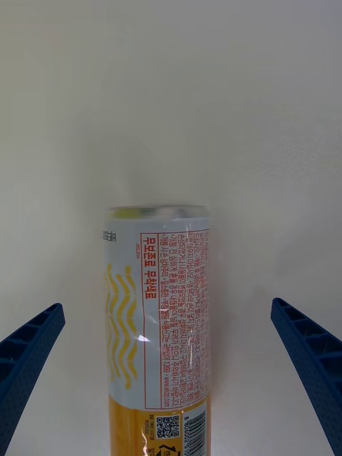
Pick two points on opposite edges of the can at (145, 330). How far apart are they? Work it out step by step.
Physical size ≈ 4.7 cm
Edge pixels: (106, 331), (208, 330)
Size in pixels = sqrt((208 - 106)^2 + (331 - 330)^2) = 102 px
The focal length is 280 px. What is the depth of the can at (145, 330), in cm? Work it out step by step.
Depth = focal length * physical size / size in pixels = 280 * 4.7 / 102 = 12.9 cm
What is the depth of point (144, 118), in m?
0.157
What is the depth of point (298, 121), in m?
0.143
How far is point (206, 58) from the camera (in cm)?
14.8
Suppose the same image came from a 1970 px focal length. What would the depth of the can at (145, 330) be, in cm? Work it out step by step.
Depth = focal length * physical size / size in pixels = 1970 * 4.7 / 102 = 90.8 cm
